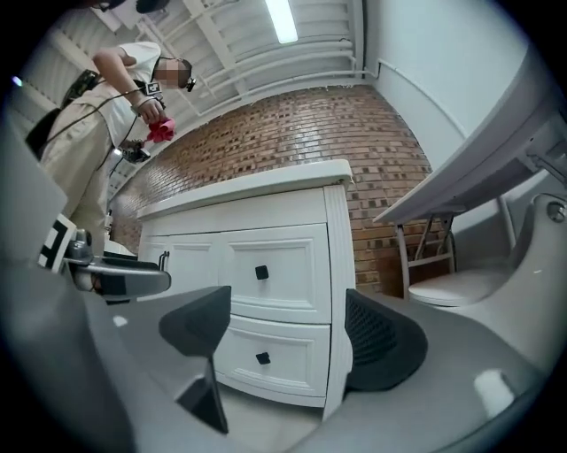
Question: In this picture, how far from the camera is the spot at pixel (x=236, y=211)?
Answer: About 36.9 cm

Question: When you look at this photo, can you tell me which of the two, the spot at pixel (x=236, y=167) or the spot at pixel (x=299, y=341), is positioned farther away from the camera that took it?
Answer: The spot at pixel (x=236, y=167)

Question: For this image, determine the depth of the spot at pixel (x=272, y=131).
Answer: About 104.4 cm

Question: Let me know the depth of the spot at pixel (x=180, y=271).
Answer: About 38.6 cm

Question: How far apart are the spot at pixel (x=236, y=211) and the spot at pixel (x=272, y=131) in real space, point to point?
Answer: About 103.8 cm

